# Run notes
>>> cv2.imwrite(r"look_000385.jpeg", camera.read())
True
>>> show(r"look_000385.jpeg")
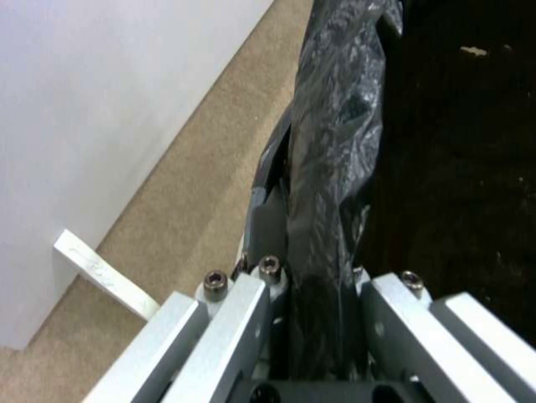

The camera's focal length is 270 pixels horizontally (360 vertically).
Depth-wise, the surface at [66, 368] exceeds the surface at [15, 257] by 74 millimeters.
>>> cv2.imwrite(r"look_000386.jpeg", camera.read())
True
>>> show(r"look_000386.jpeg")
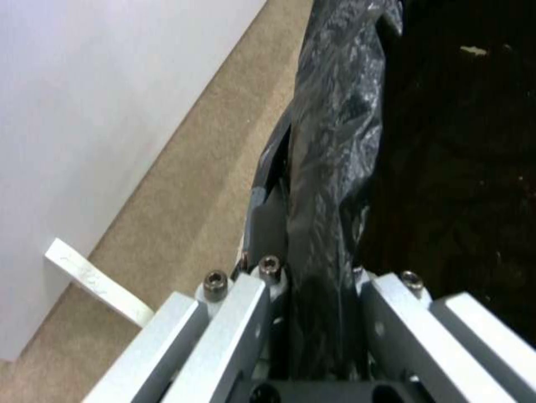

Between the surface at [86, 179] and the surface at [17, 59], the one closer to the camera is the surface at [17, 59].
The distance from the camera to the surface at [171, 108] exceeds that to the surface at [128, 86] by 135 millimeters.
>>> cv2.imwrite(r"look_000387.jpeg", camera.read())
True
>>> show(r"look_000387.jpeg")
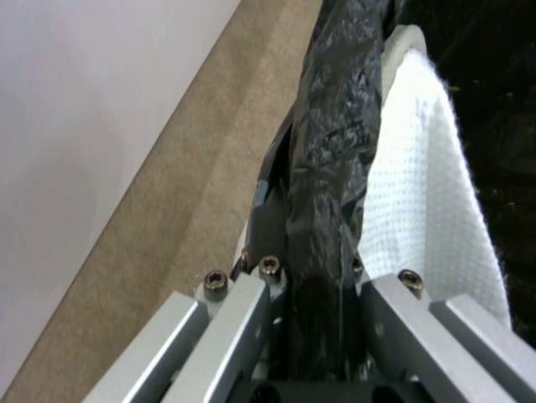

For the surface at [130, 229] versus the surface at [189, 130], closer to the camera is the surface at [130, 229].
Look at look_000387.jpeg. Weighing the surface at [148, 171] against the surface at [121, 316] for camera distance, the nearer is the surface at [121, 316].
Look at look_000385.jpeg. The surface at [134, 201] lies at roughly 524 millimeters from the camera.
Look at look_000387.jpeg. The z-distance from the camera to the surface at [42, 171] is 337 millimeters.
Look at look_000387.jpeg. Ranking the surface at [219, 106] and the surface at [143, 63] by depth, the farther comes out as the surface at [219, 106].
